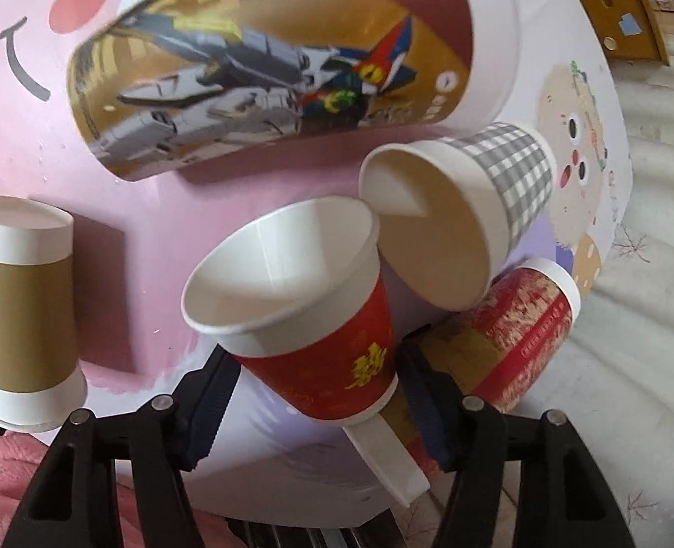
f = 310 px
- How far into the scene is point (186, 258), counting from the camera? I need it in cm.
= 13.6
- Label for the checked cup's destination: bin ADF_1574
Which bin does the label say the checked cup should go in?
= The checked cup should go in bin ADF_1574.
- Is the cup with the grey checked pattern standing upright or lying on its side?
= Lying on its side
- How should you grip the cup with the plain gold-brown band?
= Squeeze it gently so its thin sides don't get crushed.
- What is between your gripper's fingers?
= A red and white paper cup
